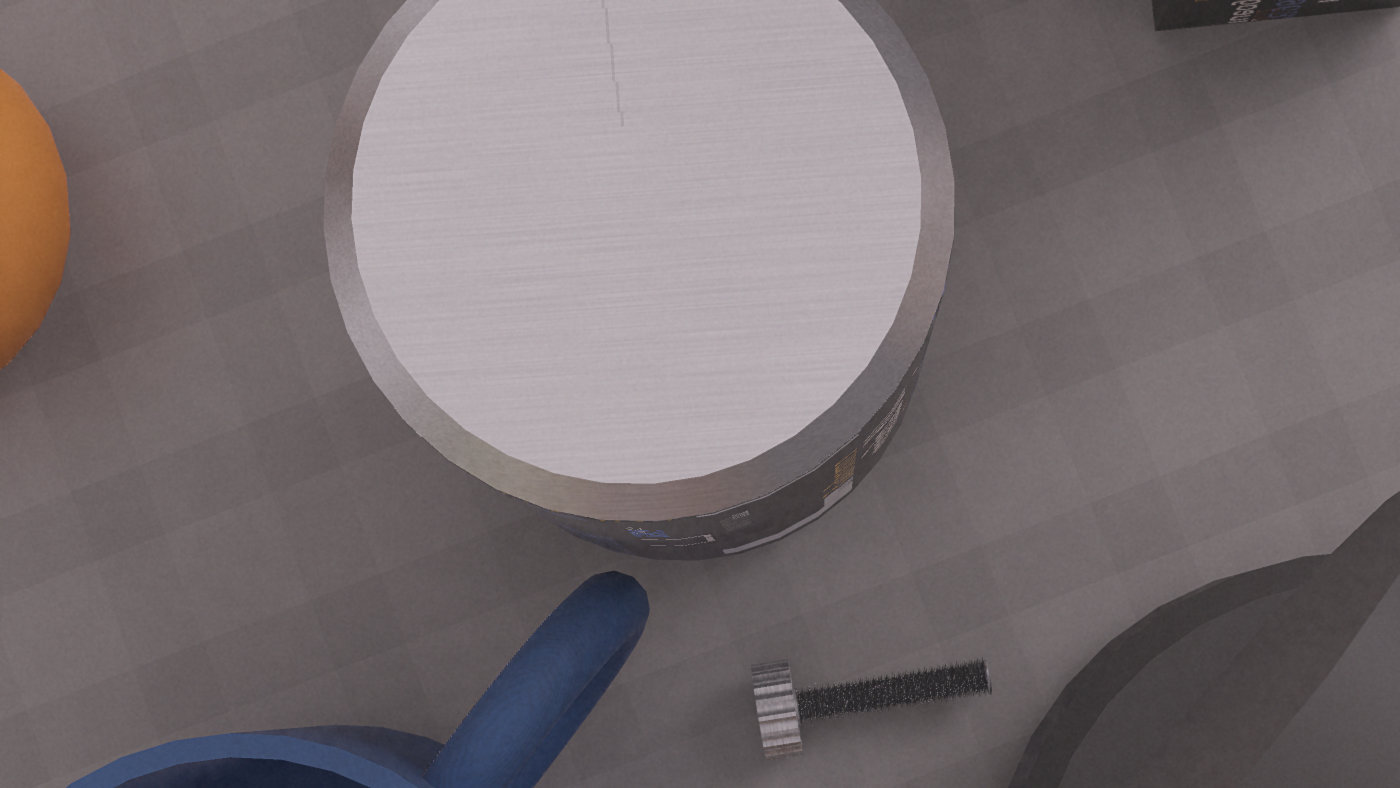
(1) Need depth of the can at (645,253) from the camera. Measure in centimetres.
Solution: approx. 32.0cm
(2) What's the length of the vector from the can at (645,253) to point (1159,112) (centimetres)?
Solution: approx. 13.7cm
(3) The bolt at (796,707) or point (129,771), farther from camera?
Solution: the bolt at (796,707)
(4) the camera and point (1159,112) more than 20cm apart?
Solution: yes
